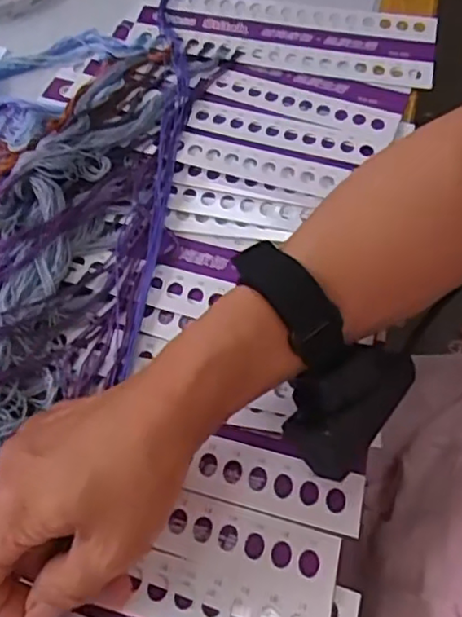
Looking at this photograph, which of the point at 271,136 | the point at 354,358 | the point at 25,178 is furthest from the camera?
the point at 271,136

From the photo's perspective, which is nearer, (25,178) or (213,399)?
(213,399)

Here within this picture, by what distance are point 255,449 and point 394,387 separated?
0.082m

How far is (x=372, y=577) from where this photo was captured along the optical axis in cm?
37.6

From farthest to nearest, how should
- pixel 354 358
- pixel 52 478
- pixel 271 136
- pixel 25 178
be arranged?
pixel 271 136 → pixel 25 178 → pixel 354 358 → pixel 52 478

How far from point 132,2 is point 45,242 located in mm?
275

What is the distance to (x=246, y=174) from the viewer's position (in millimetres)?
417

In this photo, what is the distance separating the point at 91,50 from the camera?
0.476m

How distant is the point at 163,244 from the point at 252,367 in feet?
0.468

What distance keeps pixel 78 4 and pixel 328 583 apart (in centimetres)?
50.0

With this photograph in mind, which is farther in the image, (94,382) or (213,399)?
(94,382)

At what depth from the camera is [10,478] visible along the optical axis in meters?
0.267

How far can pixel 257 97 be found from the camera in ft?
1.500

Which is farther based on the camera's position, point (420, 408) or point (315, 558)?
point (420, 408)

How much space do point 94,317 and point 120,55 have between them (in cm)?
22.6

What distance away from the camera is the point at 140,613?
30.5 centimetres

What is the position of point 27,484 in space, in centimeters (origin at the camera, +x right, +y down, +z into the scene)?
(-8.5, 7.3, 26.2)

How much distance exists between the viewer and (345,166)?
1.388 feet

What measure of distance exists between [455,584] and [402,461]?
95 millimetres

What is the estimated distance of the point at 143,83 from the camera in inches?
18.29

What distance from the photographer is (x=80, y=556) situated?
0.263 m

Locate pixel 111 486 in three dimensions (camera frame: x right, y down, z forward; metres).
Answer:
(-0.048, 0.071, 0.255)

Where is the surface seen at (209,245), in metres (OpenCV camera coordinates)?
(-0.015, -0.041, 0.401)
